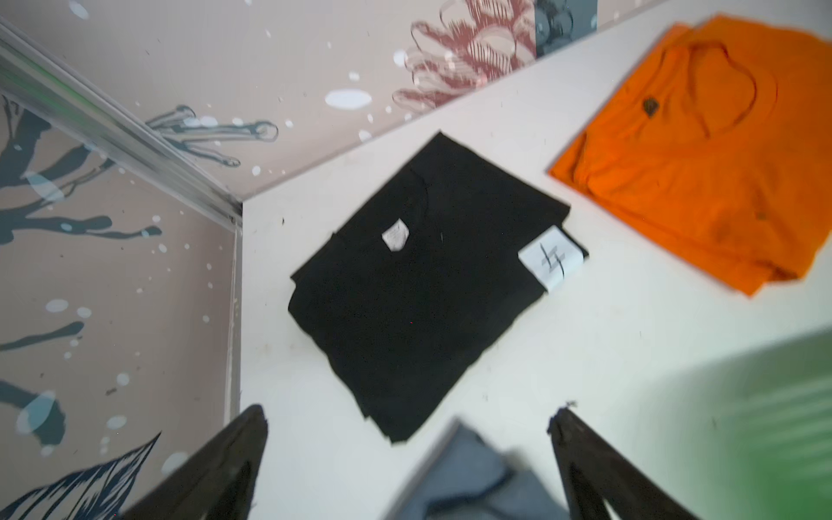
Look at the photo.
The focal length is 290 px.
- Planning a pinch grasp: is the black t-shirt @ [403, 315] narrower than the 30 inches finger gap? (Y/N)
- Y
- What depth would a depth sensor at the camera report for the black t-shirt @ [403, 315]?
- about 12.3 inches
- Please report the distance between the lens and the orange t-shirt @ [700, 156].
- about 11.6 inches
